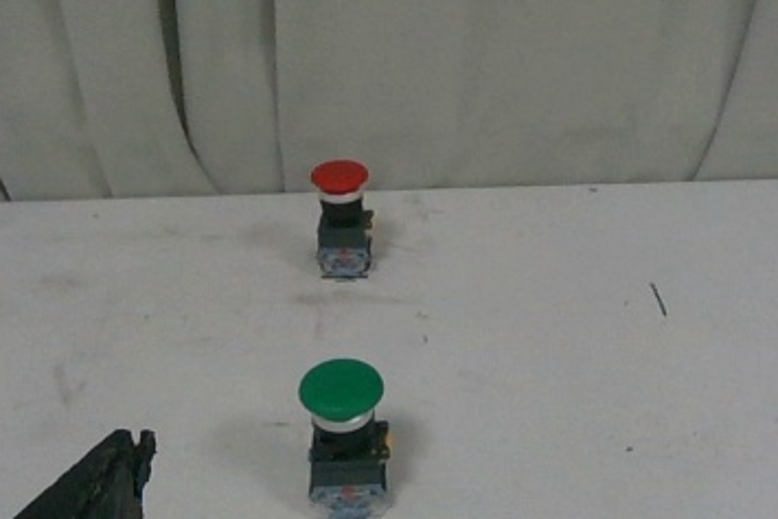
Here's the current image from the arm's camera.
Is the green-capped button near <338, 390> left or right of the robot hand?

left

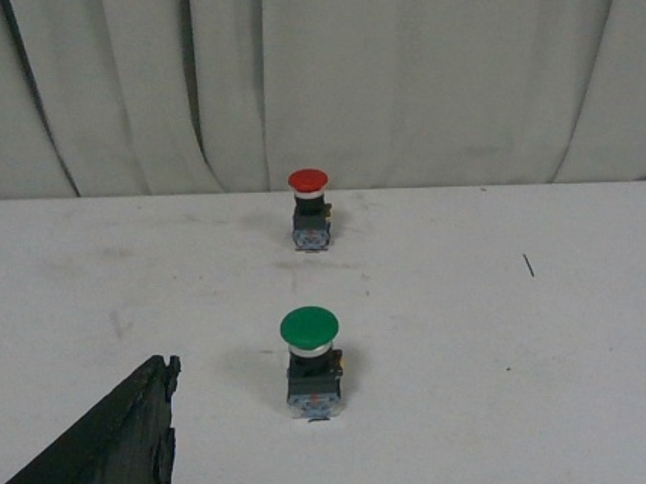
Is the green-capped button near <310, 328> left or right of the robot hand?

left

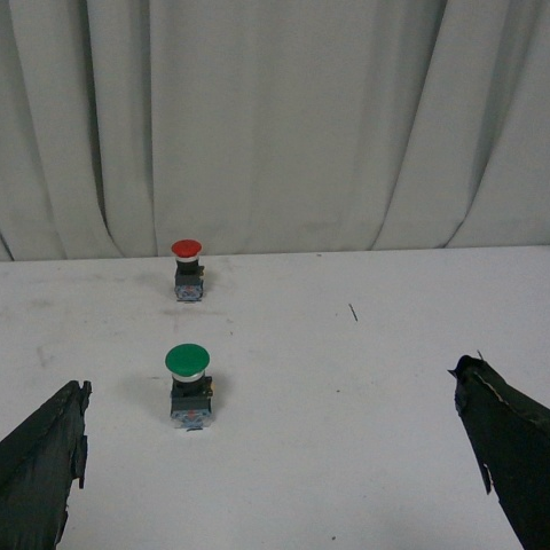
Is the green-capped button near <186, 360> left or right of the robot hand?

left

